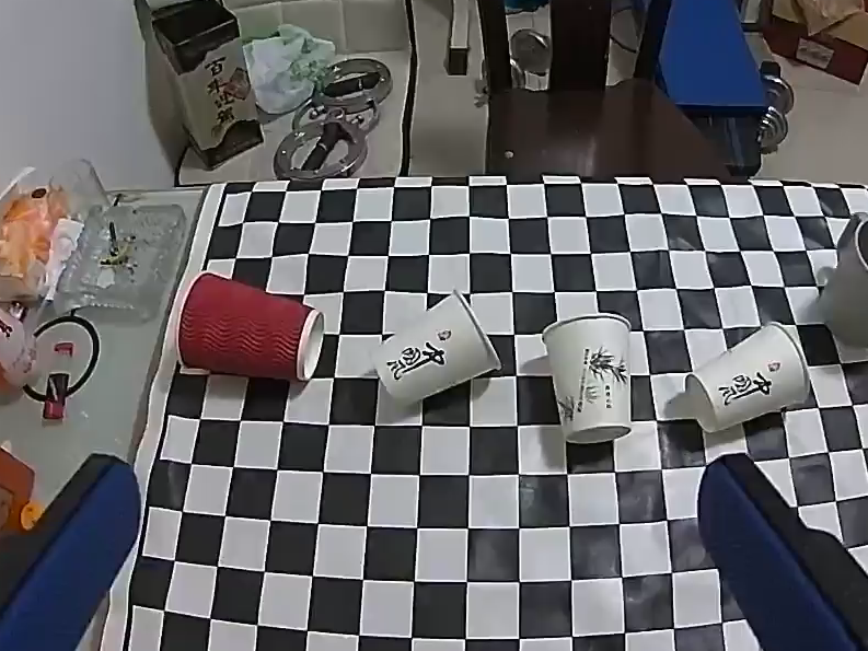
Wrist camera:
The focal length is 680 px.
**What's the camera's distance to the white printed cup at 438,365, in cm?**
About 51.5 cm

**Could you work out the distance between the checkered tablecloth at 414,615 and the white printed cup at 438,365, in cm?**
About 19.2 cm

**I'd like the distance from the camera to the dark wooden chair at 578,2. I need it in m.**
About 1.151 m

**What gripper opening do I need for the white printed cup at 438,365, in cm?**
About 5.9 cm

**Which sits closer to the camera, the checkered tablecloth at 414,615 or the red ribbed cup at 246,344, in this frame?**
The checkered tablecloth

